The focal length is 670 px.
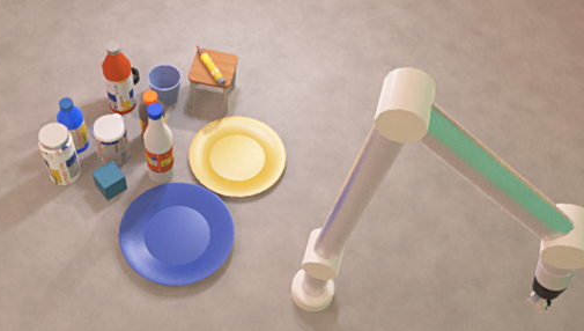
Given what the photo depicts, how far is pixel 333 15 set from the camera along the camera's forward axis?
184.9 cm

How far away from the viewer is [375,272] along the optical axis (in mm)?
1438

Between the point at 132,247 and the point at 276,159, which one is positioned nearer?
the point at 132,247

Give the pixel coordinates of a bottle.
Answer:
(118, 80)

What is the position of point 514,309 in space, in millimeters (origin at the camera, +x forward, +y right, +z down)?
(1426, 450, 293)

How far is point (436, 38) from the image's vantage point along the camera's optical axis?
1.836 metres

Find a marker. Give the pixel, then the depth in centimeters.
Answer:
(212,67), 153.7 centimeters

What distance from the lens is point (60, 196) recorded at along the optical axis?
1.458m

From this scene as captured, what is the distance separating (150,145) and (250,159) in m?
0.263

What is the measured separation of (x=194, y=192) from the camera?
4.858ft

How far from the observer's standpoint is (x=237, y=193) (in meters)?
1.492

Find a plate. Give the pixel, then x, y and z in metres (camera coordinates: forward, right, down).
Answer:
[237,156], at (1.558, -0.126, -0.020)

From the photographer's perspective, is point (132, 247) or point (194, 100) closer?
point (132, 247)

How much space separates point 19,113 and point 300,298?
80.3 centimetres

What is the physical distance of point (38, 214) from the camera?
4.683 feet

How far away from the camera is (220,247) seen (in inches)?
55.80

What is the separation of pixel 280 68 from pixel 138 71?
0.361 m

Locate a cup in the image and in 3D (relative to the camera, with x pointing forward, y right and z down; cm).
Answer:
[165,80], at (163.1, -31.0, -20.9)

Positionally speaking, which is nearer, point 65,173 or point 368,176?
point 368,176

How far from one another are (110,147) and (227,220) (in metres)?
0.300

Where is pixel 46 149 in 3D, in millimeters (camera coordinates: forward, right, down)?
(1361, -509, -32)
